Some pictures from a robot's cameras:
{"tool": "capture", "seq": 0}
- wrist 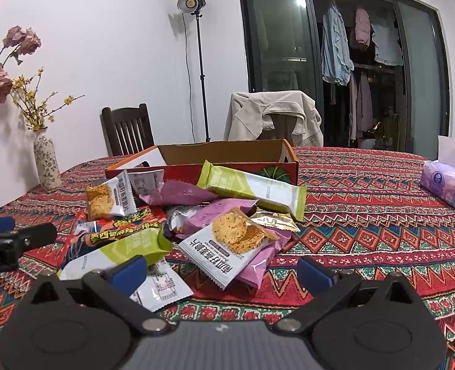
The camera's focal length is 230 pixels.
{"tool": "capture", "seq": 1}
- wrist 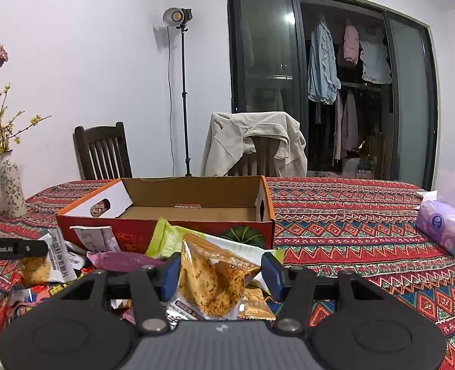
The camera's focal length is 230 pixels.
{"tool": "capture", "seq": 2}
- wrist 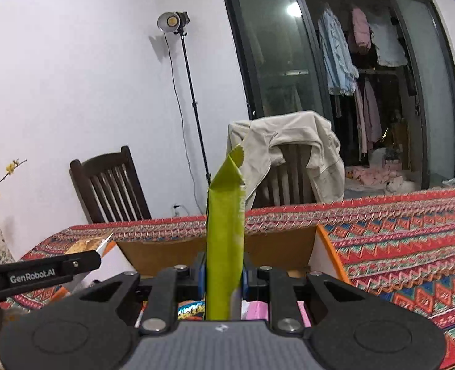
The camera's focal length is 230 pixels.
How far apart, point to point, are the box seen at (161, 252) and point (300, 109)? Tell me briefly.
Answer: Straight line: 72.0 inches.
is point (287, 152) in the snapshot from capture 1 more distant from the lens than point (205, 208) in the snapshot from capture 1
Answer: Yes
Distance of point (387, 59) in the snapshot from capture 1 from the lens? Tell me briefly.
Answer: Looks like 85.1 inches.
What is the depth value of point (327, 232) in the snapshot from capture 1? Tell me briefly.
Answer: Estimated at 14.6 inches.
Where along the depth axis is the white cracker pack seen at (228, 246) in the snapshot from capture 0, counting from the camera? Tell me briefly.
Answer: That's 8.1 inches.
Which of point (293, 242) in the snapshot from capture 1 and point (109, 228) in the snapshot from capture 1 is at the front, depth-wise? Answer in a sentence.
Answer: The closer one is point (109, 228) in the snapshot from capture 1.
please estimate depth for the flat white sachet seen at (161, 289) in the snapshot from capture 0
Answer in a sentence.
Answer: The flat white sachet seen at (161, 289) in the snapshot from capture 0 sits about 7.3 inches away.
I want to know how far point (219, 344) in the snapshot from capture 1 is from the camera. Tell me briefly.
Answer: Looks like 1.8 inches.
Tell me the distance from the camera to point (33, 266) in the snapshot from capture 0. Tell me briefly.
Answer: Around 8.4 inches.
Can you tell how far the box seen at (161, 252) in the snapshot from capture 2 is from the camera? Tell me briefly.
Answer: 13.2 inches, roughly.
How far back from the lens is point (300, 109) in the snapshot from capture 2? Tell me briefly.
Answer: About 72.2 inches from the camera.
